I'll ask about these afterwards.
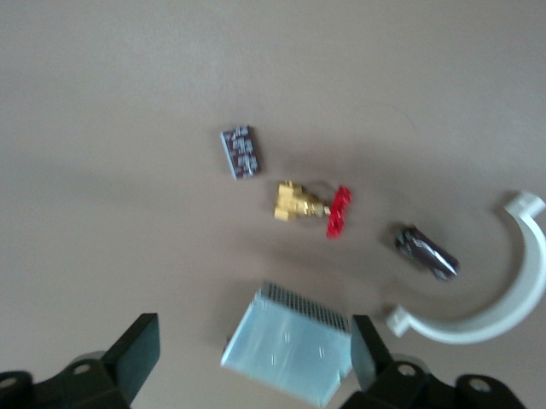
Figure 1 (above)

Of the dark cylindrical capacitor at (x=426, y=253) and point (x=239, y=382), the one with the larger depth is point (x=239, y=382).
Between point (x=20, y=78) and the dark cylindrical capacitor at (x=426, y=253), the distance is 44.6 centimeters.
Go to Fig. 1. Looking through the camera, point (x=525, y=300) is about 34.5 centimeters away.
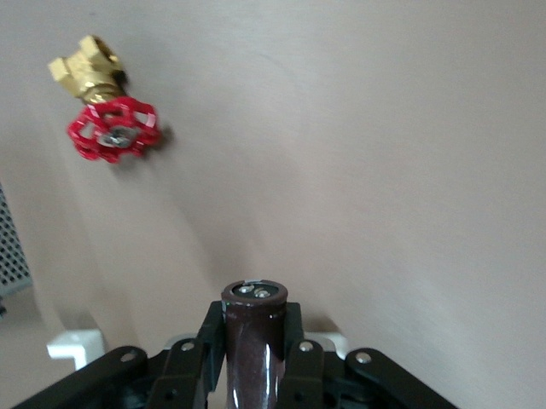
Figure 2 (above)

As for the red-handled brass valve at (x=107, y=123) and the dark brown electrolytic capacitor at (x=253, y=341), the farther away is the red-handled brass valve.
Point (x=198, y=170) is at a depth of 22.4 centimeters.
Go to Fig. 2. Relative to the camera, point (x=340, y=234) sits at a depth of 22.0 centimeters.
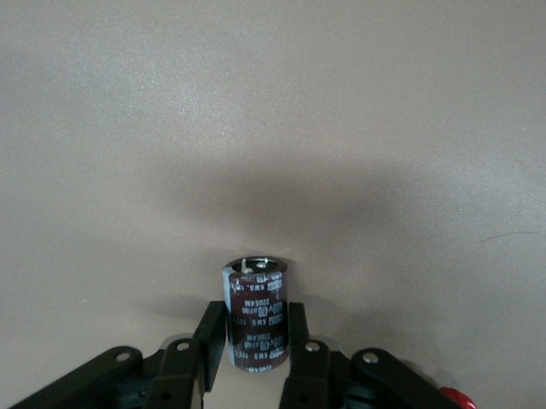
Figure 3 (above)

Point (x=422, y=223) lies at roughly 16.8 centimeters from the camera.
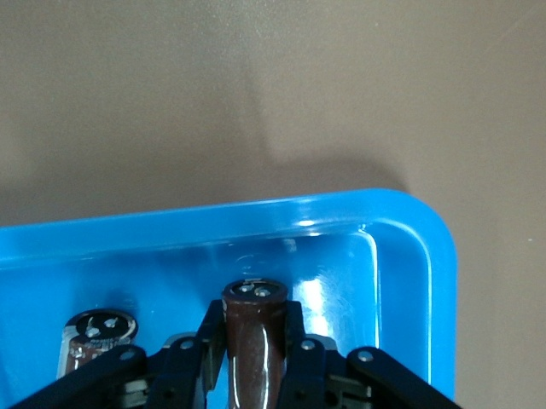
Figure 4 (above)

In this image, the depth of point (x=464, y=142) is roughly 15.6 centimeters.
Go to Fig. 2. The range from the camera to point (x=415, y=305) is 22.0 centimeters.
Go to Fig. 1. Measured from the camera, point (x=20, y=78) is 32.6 centimeters away.
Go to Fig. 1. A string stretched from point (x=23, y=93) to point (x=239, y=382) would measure 40.6 centimeters.
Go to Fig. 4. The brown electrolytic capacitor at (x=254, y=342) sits 13.3 centimeters from the camera.
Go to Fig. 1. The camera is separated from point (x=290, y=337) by 35.2 centimeters.
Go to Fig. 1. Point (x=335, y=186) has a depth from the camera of 34.4 centimeters.
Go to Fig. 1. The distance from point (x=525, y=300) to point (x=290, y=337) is 25.1 centimeters.
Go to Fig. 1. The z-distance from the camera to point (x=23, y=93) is 32.9 centimeters.
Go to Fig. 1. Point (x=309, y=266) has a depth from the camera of 37.1 centimeters.
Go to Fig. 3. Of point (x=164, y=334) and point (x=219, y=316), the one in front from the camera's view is point (x=219, y=316).
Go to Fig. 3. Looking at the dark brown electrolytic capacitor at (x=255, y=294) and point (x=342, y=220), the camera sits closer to the dark brown electrolytic capacitor at (x=255, y=294).
